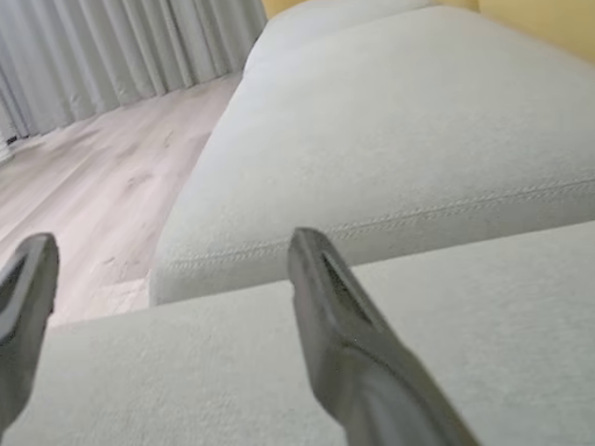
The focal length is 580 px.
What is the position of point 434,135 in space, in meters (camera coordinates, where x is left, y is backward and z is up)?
(-0.138, -0.641, 0.091)

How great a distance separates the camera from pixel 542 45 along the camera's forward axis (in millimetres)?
892

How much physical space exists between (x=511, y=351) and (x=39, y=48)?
3.854m

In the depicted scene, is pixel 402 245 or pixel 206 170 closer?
pixel 402 245

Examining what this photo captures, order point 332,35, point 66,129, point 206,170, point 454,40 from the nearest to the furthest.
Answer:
point 206,170 < point 454,40 < point 332,35 < point 66,129

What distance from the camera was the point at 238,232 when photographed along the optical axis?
601 mm

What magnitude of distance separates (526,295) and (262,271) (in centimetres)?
28.2

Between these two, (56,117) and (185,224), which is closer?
(185,224)

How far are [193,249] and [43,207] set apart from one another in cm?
169.8

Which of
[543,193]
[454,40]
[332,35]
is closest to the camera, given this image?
[543,193]

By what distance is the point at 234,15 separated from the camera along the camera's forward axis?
342.5 cm

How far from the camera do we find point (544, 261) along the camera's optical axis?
0.377 m

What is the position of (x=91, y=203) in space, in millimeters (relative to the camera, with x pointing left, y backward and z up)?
(731, -1963, 69)

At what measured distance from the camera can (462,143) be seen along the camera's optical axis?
611 millimetres

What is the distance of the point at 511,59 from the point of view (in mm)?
836

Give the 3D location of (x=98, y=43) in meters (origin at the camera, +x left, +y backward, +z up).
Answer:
(1.264, -3.497, 1.160)

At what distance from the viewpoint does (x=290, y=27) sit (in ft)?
6.332

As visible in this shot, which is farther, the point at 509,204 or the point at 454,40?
the point at 454,40

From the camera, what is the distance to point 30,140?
11.888 ft

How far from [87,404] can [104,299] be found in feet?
3.235

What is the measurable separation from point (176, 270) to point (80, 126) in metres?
3.150

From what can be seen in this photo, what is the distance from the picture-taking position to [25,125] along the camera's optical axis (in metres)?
3.708

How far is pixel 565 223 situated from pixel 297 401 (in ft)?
1.154
